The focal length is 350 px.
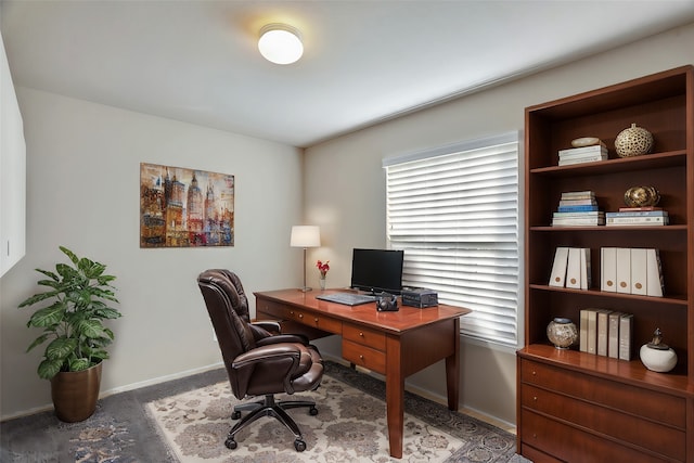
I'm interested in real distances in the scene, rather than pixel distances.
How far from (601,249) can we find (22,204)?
3.57m

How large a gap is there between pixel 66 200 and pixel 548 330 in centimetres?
361

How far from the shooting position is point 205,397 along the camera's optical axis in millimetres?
2887

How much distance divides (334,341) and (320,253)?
3.25 ft

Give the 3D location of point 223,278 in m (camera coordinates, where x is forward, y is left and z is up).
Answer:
(2.39, 0.83, -0.32)

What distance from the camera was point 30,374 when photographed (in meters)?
2.67

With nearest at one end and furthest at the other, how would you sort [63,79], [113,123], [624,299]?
[624,299]
[63,79]
[113,123]

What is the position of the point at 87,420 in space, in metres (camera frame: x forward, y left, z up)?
(2.52, 1.86, -1.35)

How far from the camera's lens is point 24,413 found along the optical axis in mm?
2617

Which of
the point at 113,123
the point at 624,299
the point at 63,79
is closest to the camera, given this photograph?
the point at 624,299

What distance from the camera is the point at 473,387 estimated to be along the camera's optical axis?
2666 mm

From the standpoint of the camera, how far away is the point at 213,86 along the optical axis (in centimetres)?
259

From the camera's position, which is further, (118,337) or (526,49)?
(118,337)

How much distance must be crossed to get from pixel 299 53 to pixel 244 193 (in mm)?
2109

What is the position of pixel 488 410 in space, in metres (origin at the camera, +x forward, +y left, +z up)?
(2.58, -1.03, -1.31)

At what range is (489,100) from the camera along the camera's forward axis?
2.60 meters

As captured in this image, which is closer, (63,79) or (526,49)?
(526,49)

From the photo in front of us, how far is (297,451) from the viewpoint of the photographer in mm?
2160

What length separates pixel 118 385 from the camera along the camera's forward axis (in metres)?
3.01

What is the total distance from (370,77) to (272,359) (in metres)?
1.95

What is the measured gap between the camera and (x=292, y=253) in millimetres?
4227

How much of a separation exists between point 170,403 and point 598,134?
355cm

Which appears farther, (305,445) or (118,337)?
(118,337)
